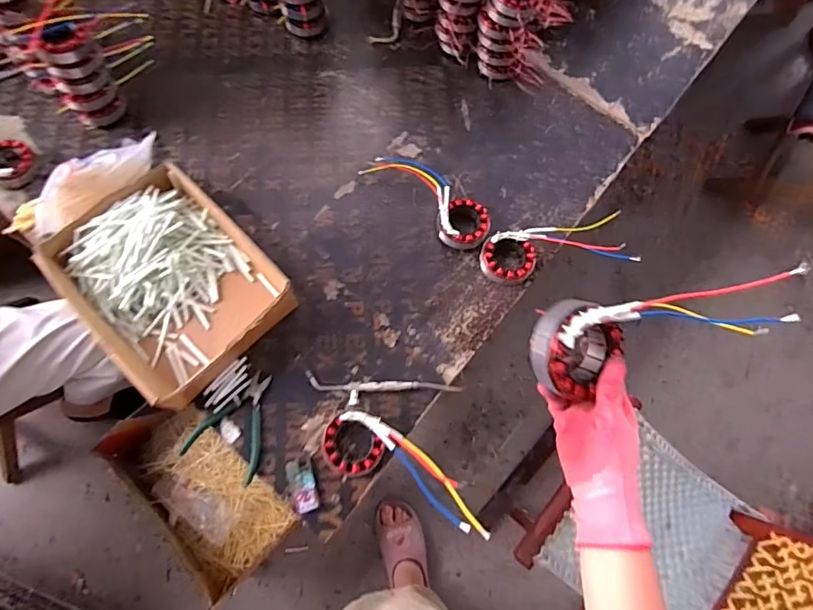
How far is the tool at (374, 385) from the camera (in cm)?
75.4
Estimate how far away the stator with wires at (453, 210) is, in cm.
87.4
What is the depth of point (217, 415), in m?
0.709
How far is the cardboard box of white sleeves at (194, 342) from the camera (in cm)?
77.1
